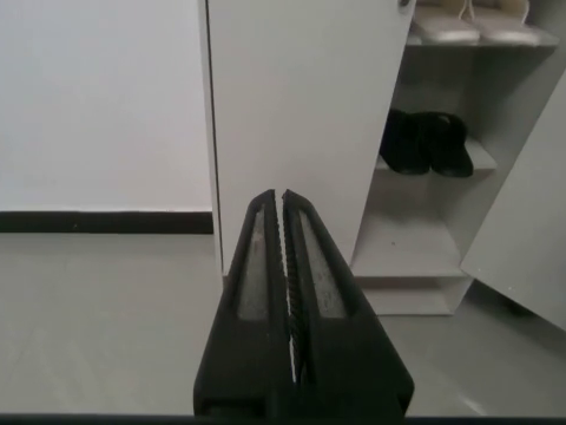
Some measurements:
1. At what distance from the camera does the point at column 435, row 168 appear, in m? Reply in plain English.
0.621 meters, roughly.
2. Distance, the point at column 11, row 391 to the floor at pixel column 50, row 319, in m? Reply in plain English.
It's about 0.142 meters.
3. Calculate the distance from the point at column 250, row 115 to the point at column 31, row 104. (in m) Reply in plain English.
It comes to 0.498 meters.
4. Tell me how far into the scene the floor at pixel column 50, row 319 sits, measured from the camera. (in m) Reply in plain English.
0.730 meters from the camera.
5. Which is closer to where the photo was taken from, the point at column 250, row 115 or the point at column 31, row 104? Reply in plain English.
the point at column 250, row 115
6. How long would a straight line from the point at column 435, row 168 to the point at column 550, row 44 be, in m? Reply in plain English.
That's roughly 0.203 meters.
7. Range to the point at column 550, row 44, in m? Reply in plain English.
Estimated at 0.527 meters.
